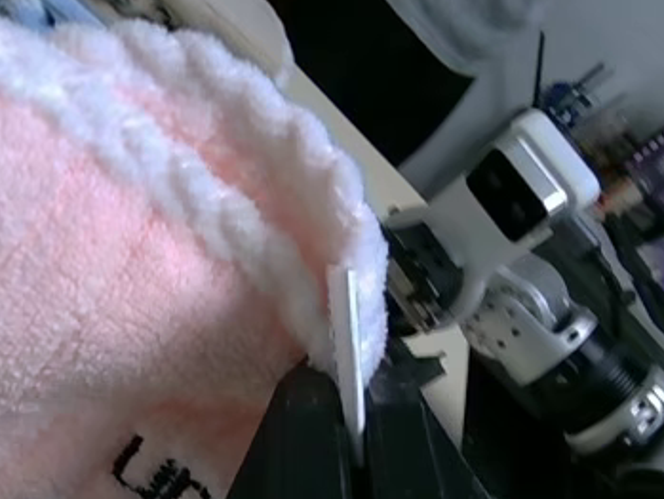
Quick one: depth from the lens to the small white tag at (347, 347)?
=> 9.9 cm
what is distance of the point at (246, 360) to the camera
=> 12.0 cm
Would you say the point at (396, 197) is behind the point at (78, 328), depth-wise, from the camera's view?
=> yes
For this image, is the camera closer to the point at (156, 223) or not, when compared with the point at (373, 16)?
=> yes
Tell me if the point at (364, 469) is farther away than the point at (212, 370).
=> no
